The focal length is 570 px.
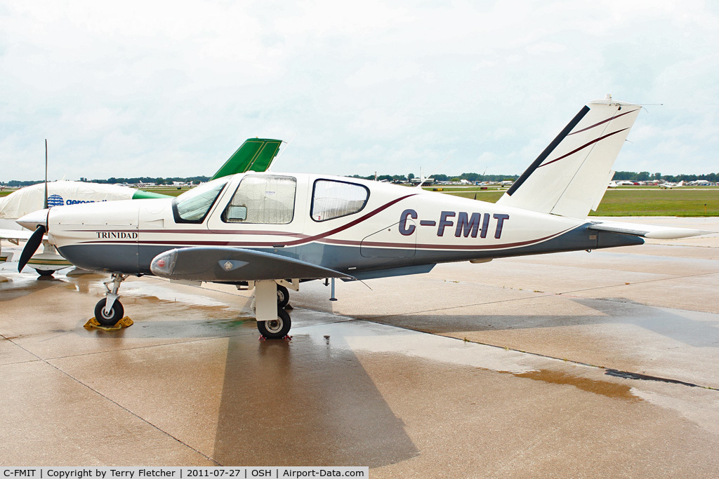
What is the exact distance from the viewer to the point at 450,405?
5.07 m

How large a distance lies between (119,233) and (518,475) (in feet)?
18.9

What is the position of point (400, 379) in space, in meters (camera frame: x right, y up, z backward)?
(0.42, -1.43, -5.83)

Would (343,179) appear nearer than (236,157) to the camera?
Yes

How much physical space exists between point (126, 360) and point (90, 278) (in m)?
7.32

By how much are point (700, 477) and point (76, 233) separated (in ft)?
23.6

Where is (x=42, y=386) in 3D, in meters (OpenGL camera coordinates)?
(-3.06, -1.42, -5.54)

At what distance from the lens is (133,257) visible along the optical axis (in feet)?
24.3

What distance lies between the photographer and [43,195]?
15898 millimetres

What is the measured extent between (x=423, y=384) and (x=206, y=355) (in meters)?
2.64

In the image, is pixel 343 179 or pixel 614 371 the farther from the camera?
pixel 343 179

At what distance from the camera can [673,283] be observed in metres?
11.5

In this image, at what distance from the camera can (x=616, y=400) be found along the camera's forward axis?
5.16 meters

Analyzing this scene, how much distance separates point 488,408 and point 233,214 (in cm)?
401

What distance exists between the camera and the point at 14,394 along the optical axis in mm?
5309

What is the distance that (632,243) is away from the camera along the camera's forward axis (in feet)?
26.8

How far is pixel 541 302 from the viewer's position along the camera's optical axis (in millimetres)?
9852

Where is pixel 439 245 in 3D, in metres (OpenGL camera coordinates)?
(1.09, -0.08, -7.82)

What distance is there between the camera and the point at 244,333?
307 inches

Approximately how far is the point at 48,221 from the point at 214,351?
9.74 feet

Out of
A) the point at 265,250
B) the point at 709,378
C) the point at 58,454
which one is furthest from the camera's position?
the point at 265,250

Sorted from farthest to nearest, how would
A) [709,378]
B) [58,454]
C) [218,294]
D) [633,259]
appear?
1. [633,259]
2. [218,294]
3. [709,378]
4. [58,454]

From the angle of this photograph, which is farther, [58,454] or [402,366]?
[402,366]
